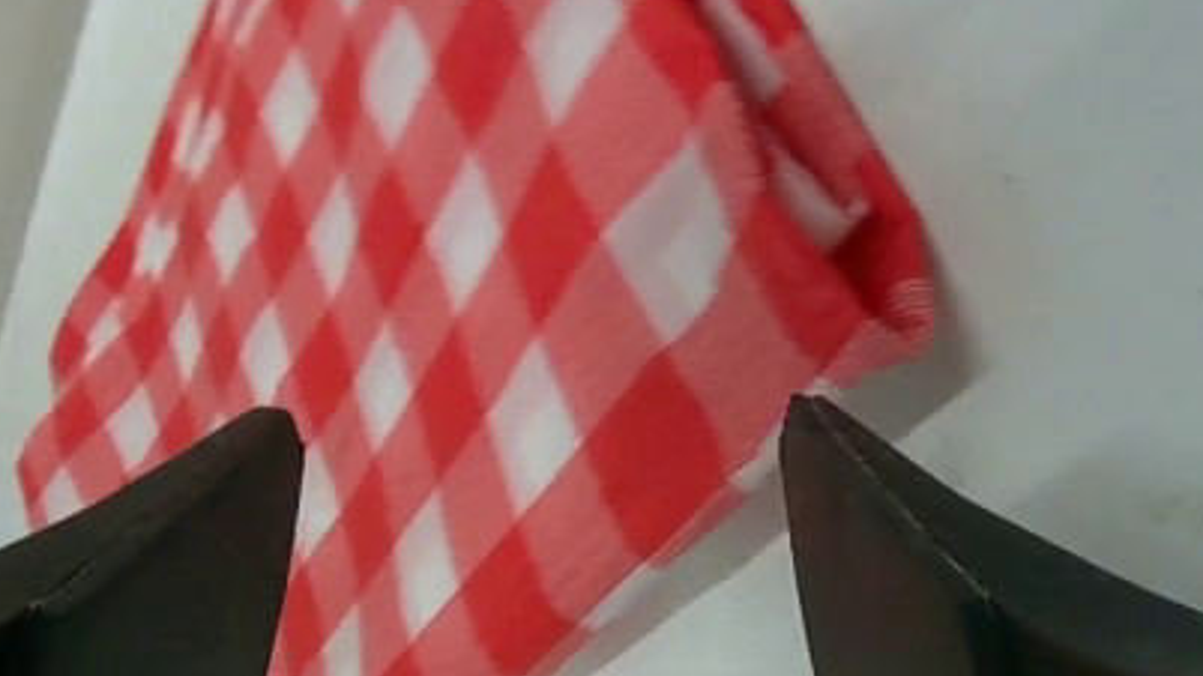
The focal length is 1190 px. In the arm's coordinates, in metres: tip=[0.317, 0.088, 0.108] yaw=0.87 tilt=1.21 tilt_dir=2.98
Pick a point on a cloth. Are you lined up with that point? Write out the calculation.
Cloth: at (519, 195)
Going straight down, the gripper lands at: (957, 404)
Gap right in the picture: about -0.101 m
Gap up in the picture: about 0.045 m
Picture right, in the arm's axes = (cos(yaw), sin(yaw)) = (cos(0.87), sin(0.87)) = (0.645, 0.764)
Picture up, in the arm's axes = (-sin(yaw), cos(yaw)) = (-0.764, 0.645)
Move = gap right * picture right + gap up * picture up = -0.101 * (0.645, 0.764) + 0.045 * (-0.764, 0.645) = (-0.100, -0.048) m
New position = tip + move = (0.317, 0.088) + (-0.100, -0.048) = (0.217, 0.040) m
Distance to move = sqrt((-0.100)^2 + (-0.048)^2) = 0.111 m
Lined up (within 0.02 m)? 0.111 >= 0.02, so no
